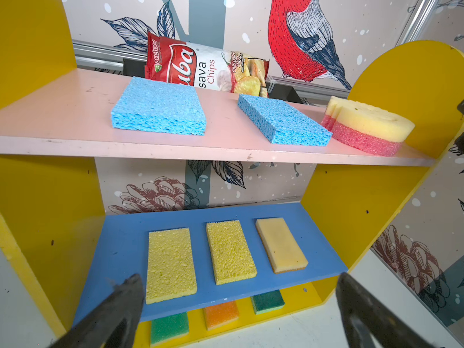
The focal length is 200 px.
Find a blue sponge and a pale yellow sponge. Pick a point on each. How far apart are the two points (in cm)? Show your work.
Blue sponge: pixel (159, 106), depth ≈ 18.2 cm
Pale yellow sponge: pixel (231, 255), depth ≈ 37.6 cm
Gap in the image plane ≈ 21.7 cm
Depth gap = 37.6 − 18.2 = 19.4 cm
Straight-line distance = √(gap in the image plane² + depth gap²) = √(21.7² + 19.4²) = 29.1 cm
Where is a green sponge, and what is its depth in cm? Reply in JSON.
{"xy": [169, 328], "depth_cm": 37.1}
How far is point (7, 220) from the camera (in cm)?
15.4
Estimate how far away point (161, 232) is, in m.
0.385
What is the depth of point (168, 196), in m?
0.646
